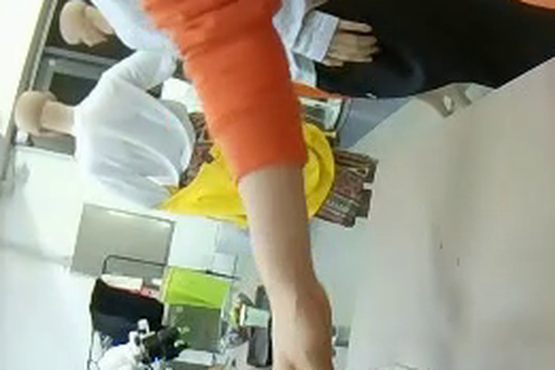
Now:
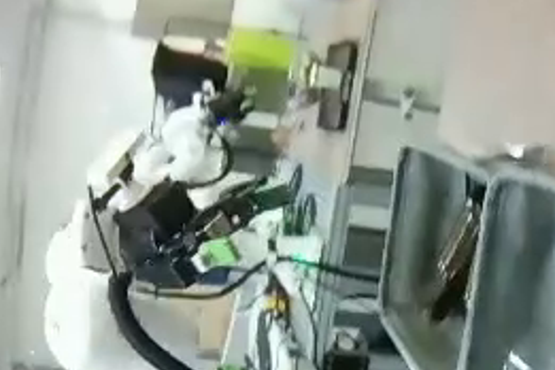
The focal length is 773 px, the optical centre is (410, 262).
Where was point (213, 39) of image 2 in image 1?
[150, 278]
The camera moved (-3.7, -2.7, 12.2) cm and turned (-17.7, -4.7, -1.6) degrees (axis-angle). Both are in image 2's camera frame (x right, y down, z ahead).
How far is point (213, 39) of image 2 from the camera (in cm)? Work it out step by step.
In image 1: (150, 278)
Lens distortion: too large to triangulate
Depth by eye ≈ 526.1 cm
